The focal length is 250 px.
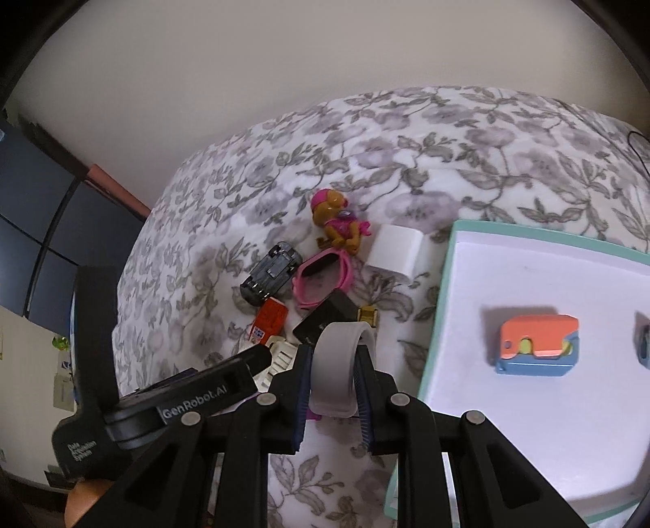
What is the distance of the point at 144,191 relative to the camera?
3.594ft

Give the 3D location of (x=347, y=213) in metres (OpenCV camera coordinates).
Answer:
(0.017, -0.070, 0.236)

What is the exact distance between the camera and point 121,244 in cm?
112.9

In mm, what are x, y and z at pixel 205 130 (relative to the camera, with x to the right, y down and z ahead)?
(-381, -478, 591)

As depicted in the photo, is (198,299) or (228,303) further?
(198,299)

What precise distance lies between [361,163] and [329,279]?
0.16 meters

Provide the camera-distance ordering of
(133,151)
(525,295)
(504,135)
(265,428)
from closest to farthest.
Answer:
(265,428) → (525,295) → (504,135) → (133,151)

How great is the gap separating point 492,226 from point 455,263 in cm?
4.7

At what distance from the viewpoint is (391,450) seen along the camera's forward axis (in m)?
0.06

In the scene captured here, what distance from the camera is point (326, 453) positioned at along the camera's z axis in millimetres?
182

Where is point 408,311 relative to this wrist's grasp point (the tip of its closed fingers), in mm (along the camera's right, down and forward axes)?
(65, -15, 73)

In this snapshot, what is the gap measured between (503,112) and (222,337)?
49.4cm

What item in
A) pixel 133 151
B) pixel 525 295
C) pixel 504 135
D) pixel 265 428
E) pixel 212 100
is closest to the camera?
pixel 265 428

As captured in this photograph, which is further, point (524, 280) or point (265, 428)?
point (524, 280)

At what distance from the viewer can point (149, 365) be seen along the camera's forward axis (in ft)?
1.12

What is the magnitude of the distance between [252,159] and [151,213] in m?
0.47

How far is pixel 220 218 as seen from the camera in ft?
1.27

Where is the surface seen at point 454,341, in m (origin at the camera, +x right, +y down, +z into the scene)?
(0.097, 0.043, 0.174)

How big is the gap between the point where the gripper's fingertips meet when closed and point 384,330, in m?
0.09

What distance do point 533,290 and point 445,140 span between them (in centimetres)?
21.0

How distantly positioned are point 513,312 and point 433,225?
4.31 inches

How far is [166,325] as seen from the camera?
350 millimetres

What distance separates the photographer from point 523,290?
6.30 inches

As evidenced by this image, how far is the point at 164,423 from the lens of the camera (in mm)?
82

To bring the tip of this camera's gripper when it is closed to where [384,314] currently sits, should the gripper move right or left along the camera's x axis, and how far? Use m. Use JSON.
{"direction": "right", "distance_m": 0.046}

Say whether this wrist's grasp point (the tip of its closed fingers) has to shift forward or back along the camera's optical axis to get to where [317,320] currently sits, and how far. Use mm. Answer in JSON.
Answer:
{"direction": "forward", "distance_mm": 58}

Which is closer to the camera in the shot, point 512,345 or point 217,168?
point 512,345
